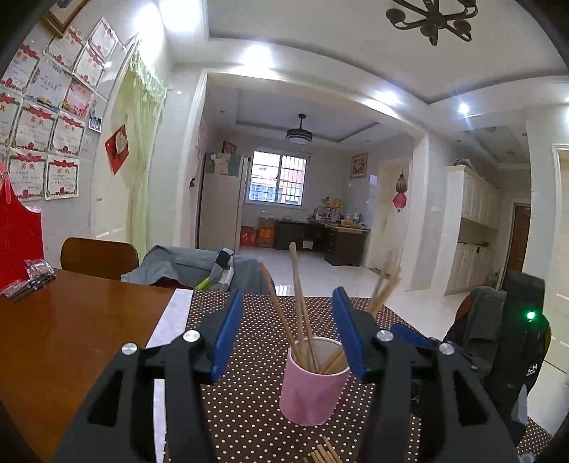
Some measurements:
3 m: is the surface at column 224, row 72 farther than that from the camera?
No.

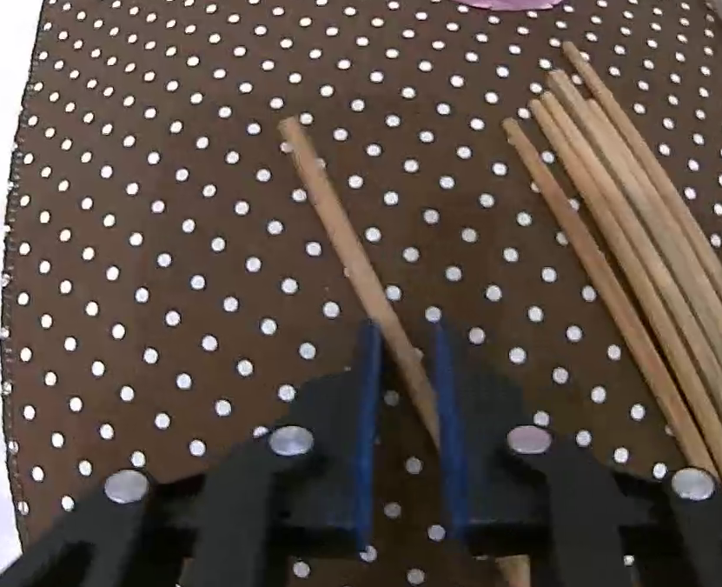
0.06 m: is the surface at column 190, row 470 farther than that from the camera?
Yes.

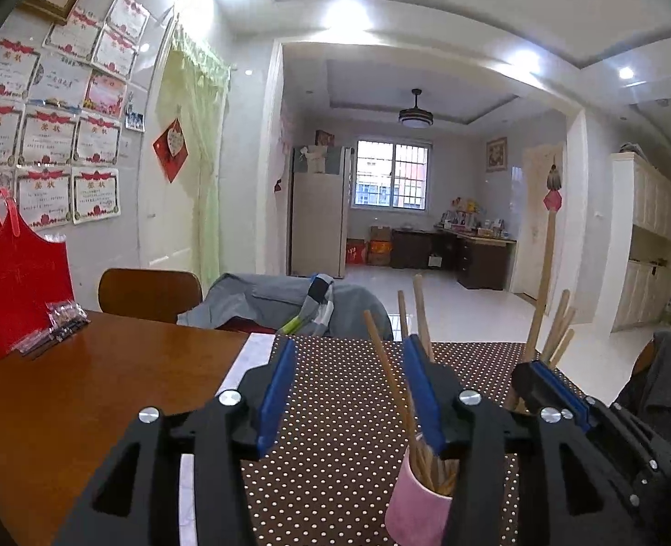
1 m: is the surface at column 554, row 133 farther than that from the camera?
Yes.

